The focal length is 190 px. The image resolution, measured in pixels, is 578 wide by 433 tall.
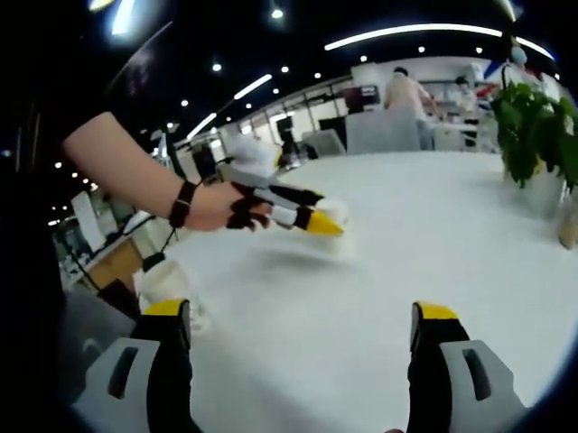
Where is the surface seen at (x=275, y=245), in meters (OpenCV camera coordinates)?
(-0.049, 0.055, 0.405)

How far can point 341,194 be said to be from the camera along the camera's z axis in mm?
562

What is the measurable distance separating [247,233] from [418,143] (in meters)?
0.949

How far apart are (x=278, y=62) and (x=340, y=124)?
88.58 inches

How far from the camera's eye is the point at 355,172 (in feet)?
2.409

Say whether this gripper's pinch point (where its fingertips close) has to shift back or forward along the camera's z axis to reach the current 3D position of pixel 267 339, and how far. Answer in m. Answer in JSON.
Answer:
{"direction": "forward", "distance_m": 0.076}

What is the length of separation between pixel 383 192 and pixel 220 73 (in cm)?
430.0

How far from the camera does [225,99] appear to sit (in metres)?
4.257

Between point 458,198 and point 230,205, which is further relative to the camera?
point 458,198

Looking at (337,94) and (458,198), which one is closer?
(458,198)

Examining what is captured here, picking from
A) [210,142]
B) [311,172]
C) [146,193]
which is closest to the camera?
[146,193]

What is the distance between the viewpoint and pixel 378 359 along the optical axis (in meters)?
0.143

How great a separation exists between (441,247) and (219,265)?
436 millimetres

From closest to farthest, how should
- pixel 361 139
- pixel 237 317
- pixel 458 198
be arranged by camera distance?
pixel 237 317, pixel 458 198, pixel 361 139

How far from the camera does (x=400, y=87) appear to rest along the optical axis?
1.609 m

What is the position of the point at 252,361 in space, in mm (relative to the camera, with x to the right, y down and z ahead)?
(-55, 167, 177)

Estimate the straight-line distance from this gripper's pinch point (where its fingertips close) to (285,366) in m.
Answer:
0.114

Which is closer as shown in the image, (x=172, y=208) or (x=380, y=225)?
(x=172, y=208)

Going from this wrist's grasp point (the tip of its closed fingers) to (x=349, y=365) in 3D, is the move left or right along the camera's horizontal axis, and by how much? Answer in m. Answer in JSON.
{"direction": "right", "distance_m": 0.039}

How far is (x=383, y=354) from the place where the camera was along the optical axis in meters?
0.147

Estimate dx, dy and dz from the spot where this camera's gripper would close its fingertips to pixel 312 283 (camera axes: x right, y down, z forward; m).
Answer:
(0.008, 0.041, 0.149)

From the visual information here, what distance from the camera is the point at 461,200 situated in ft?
1.098

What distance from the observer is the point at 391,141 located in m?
0.918

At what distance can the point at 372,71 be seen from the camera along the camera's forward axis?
3.518m

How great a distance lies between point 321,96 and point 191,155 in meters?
4.616

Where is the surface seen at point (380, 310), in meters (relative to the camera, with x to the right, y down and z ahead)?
(0.098, 0.109, 0.197)

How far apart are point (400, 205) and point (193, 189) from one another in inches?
16.57
